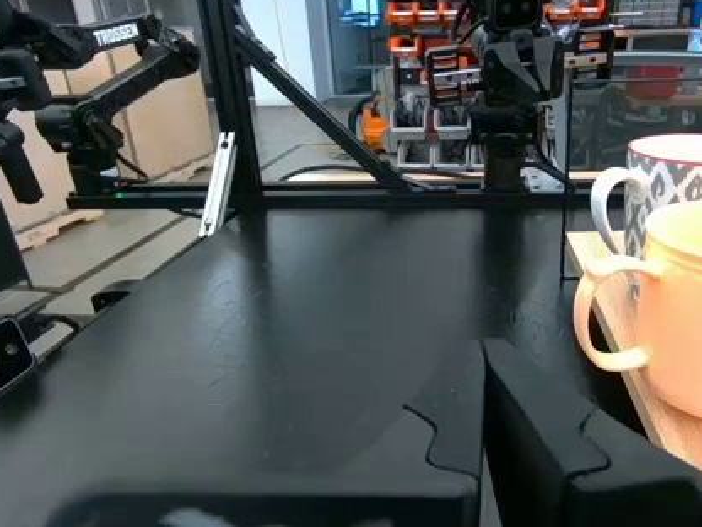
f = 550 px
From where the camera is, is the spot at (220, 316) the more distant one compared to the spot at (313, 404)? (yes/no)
yes
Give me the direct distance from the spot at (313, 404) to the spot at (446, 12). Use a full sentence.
The 3D distance between the spot at (313, 404) and the spot at (446, 12) comes to 2.054 m.
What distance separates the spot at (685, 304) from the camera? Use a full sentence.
Looking through the camera, the spot at (685, 304) is about 0.220 m away.
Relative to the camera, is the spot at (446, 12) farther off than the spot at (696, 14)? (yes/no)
no
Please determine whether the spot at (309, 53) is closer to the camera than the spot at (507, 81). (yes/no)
no
